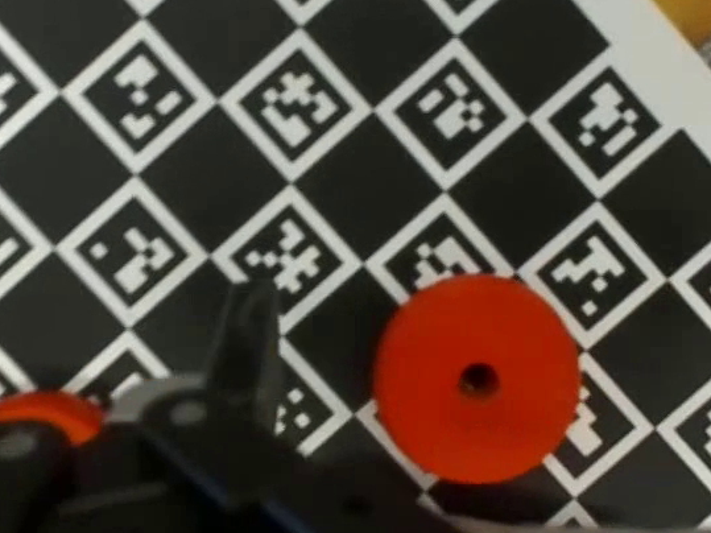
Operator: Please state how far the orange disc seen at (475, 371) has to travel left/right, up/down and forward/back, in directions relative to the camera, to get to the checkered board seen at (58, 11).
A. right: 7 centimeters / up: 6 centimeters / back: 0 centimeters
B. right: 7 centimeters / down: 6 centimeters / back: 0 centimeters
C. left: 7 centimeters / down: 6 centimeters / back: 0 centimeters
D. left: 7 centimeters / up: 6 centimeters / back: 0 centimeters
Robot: D. left: 7 centimeters / up: 6 centimeters / back: 0 centimeters
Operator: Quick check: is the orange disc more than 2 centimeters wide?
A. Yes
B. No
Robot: A. Yes
